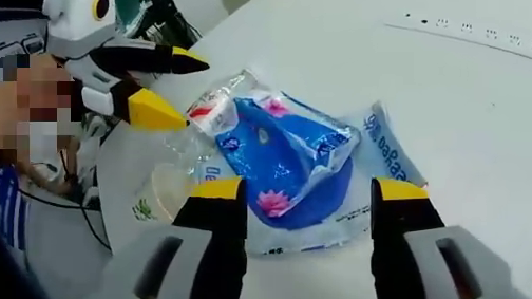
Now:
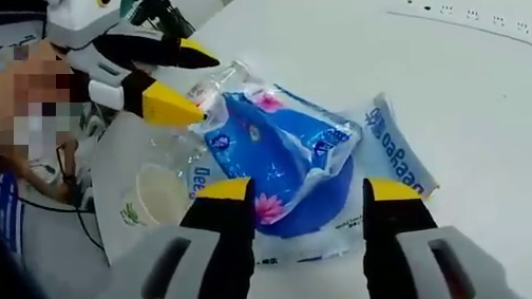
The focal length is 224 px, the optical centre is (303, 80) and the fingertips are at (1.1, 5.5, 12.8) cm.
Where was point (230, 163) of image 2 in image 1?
[240, 163]
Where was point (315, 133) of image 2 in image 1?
[318, 136]
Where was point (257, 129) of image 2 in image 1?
[265, 132]
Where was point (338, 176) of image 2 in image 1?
[338, 174]
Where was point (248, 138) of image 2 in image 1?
[257, 141]
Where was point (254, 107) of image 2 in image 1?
[263, 112]
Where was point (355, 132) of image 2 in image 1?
[354, 136]
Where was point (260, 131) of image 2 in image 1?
[268, 134]
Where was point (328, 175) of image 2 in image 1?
[330, 172]
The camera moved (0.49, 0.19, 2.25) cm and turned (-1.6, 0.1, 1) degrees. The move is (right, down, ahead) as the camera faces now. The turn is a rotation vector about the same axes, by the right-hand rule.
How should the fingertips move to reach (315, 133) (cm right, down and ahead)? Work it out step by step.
Same point in image 1: (318, 136)
Lens distortion: small
With the camera's turn undone = (318, 136) rotated by (1.6, -0.1, -1) degrees = (318, 129)
Parallax in y = 129 - 133 = -4 px, too small to triangulate
Depth by eye ≈ 17.9 cm
Right of the camera = (x - centre x) · depth / focal length = (315 - 303) · 17.9 / 224 = 1.0 cm
Down from the camera = (y - centre y) · depth / focal length = (133 - 80) · 17.9 / 224 = 4.2 cm
Offset = (right, down, depth) - fingertips = (1.0, 4.2, 17.9) - (1.1, 5.5, 12.8) = (-0.1, -1.3, 5.1) cm
Between the fingers? no
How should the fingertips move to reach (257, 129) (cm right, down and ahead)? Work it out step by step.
Same point in image 1: (265, 132)
Lens distortion: small
With the camera's turn undone = (265, 132) rotated by (1.6, -0.1, -1) degrees = (266, 126)
Parallax in x = 266 - 257 = 9 px, too small to triangulate
Depth by eye ≈ 19.7 cm
Right of the camera ≈ -4.2 cm
Down from the camera ≈ 4.4 cm
Offset = (right, down, depth) - fingertips = (-4.2, 4.4, 19.7) - (1.1, 5.5, 12.8) = (-5.3, -1.1, 6.9) cm
Between the fingers? no
